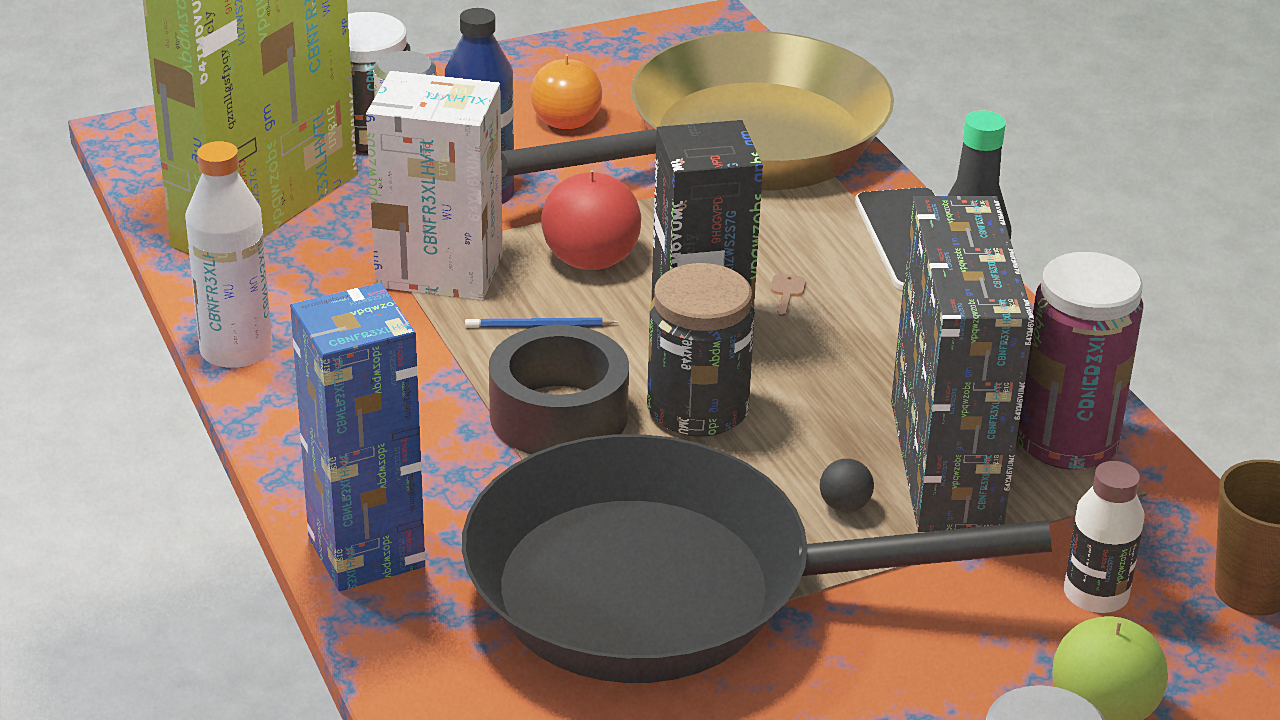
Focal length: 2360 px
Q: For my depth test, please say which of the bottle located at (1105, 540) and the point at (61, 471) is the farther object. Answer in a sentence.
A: The point at (61, 471) sits farther back.
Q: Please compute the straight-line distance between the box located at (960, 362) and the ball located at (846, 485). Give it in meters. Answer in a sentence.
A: It comes to 0.14 metres.
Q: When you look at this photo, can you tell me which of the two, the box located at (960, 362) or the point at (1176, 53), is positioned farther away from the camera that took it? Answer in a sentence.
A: The point at (1176, 53) is the more distant one.
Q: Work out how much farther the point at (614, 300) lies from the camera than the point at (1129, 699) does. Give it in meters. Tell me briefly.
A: About 0.43 metres.
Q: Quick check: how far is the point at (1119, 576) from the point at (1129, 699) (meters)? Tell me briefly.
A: Looks like 0.14 metres.
